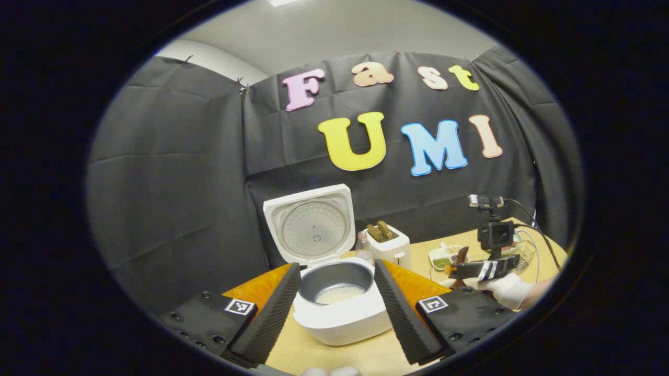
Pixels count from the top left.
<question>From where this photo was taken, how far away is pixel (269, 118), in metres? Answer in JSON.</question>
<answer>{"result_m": 0.92}</answer>
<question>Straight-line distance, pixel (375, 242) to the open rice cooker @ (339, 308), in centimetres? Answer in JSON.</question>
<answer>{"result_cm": 35}</answer>
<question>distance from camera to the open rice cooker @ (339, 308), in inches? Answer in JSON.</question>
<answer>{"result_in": 12}</answer>
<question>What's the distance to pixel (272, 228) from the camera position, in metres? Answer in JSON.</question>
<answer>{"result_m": 0.43}</answer>
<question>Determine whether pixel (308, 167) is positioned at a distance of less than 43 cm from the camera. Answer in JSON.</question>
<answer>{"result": false}</answer>
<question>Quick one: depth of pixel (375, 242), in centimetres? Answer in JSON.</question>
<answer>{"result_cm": 61}</answer>
